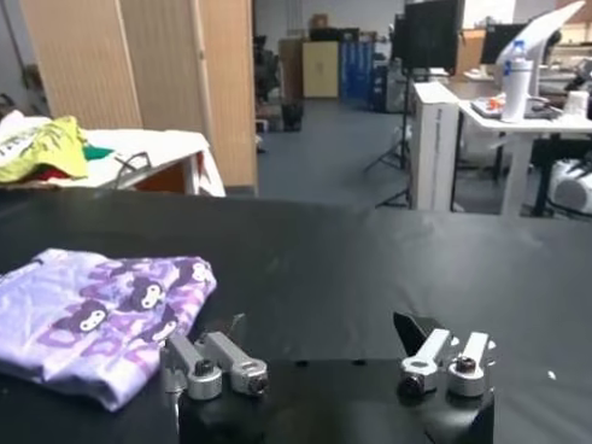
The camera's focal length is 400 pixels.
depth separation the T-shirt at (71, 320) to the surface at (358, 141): 161.4 inches
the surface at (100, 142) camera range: 50.8 inches
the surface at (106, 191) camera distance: 33.8 inches
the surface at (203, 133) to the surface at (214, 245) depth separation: 70.7 inches
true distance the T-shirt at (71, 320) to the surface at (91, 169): 28.9 inches
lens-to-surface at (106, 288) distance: 17.4 inches
